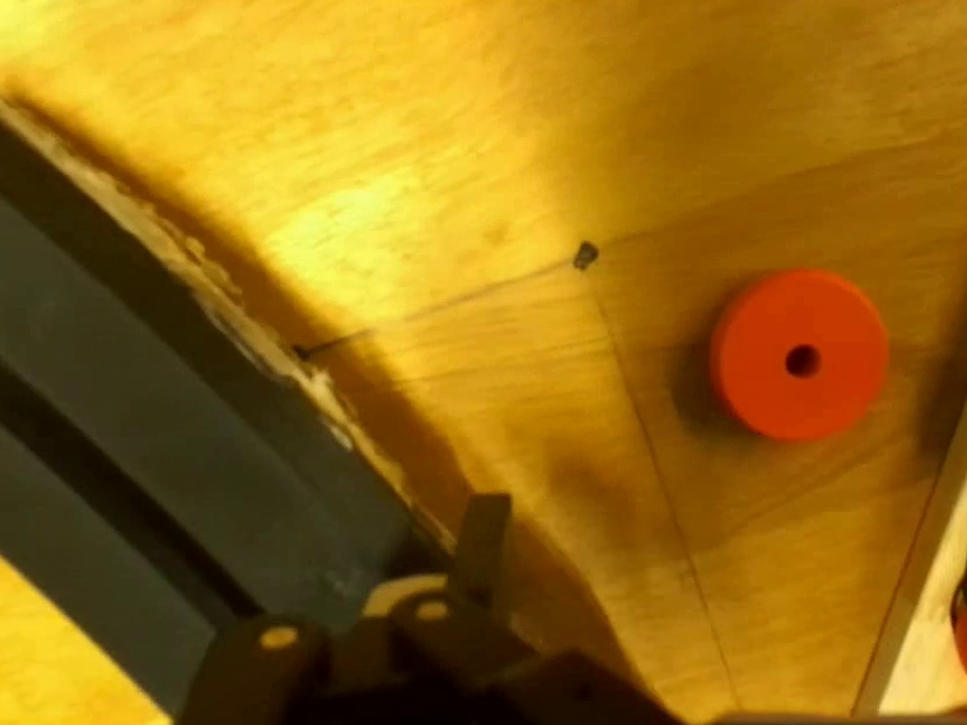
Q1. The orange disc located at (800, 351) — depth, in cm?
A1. 18.1 centimeters.

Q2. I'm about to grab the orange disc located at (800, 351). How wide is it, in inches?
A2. 1.4 inches.

